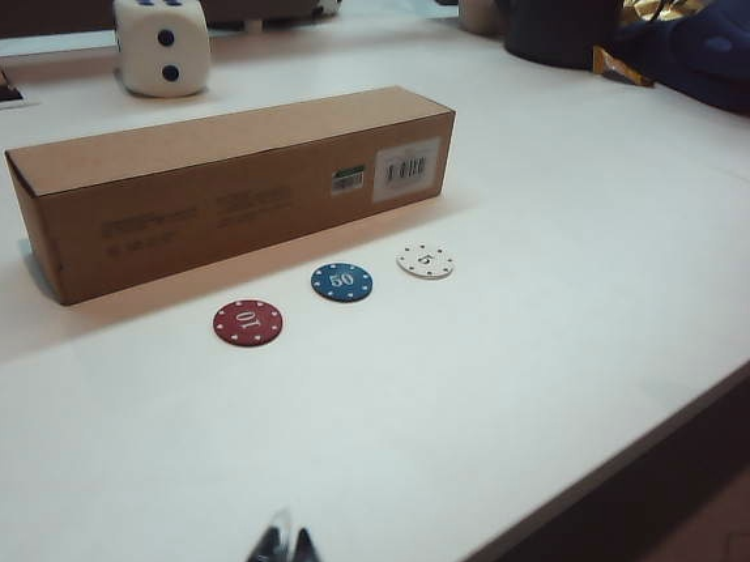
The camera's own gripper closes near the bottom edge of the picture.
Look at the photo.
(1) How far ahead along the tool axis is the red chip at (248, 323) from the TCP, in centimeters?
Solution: 22.3cm forward.
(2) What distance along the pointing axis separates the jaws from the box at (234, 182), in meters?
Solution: Around 0.287m forward.
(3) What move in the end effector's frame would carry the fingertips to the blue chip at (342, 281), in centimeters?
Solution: It's 0.7cm right, 8.2cm down and 27.1cm forward.
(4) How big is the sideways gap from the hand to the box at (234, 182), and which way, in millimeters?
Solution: It comes to 59mm left.
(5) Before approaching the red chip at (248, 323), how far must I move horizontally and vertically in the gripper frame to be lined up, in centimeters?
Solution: You'd move 4.6cm left and 8.6cm down.
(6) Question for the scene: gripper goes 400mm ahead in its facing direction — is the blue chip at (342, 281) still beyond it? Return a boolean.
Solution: False
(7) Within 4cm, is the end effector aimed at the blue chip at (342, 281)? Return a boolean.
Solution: False
